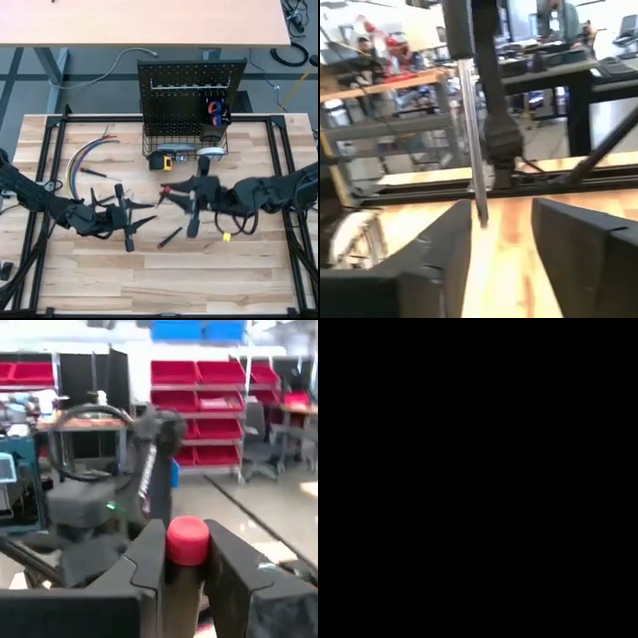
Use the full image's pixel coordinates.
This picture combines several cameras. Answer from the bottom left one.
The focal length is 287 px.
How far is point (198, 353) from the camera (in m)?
3.534
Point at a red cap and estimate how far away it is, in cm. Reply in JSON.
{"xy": [188, 539], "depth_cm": 8.7}
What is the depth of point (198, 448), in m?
3.647
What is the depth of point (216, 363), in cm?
347.3
